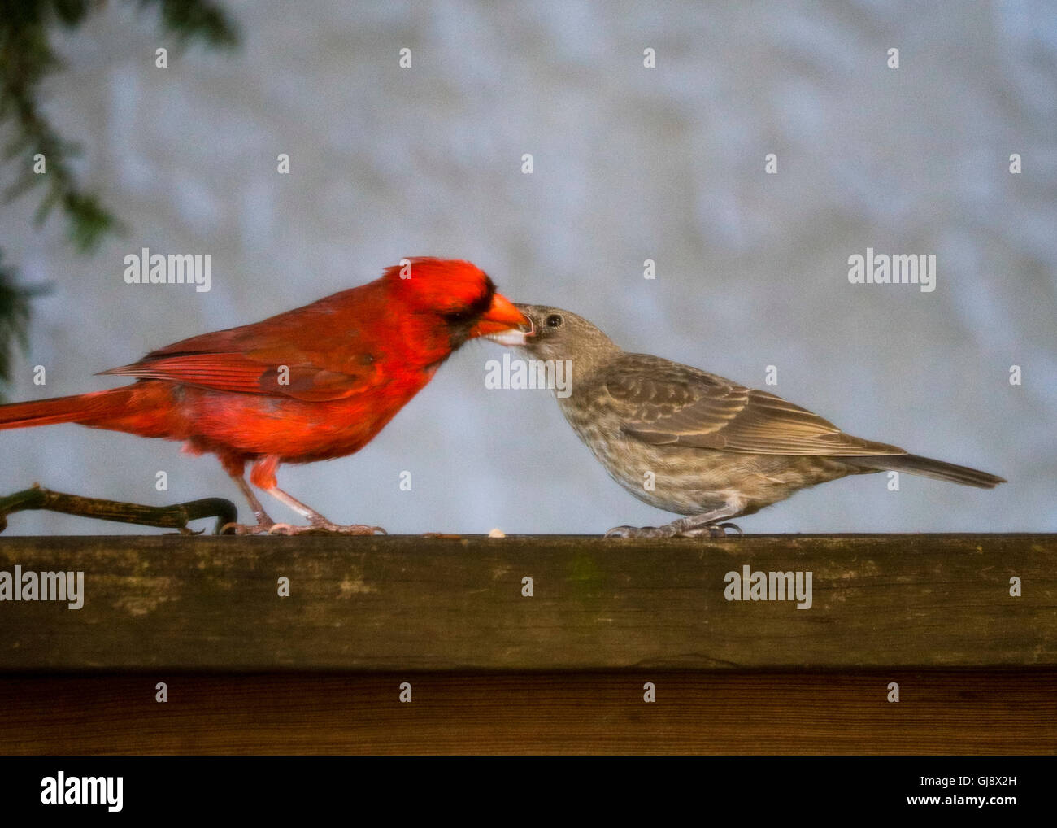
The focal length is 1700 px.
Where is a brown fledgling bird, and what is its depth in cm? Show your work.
Pixel: (701, 432)
Edge pixels: (493, 338), (1001, 482)
Span in the image = √((1001 − 493)² + (482 − 338)²) = 528 px
Physical span ≈ 17.3 cm
Distance from the camera = focal length × physical span ÷ span in the image = 1700 × 17.3 ÷ 528 = 55.7 cm
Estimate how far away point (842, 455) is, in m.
0.528
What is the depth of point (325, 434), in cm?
48.3
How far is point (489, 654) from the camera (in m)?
0.386
